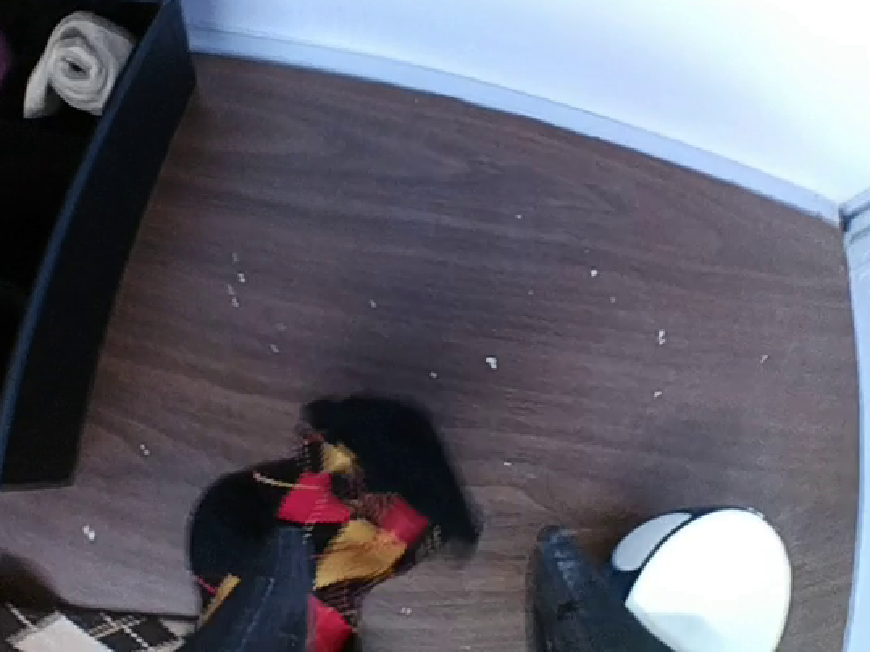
**Question:** In the direction the gripper is pointing, how far off is the black case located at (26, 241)?
**Answer:** 14.2cm

**Question:** which direction should the robot hand go, and how much, to face the black case straight on
**Answer:** Left: 18.7cm / up: 0.8cm

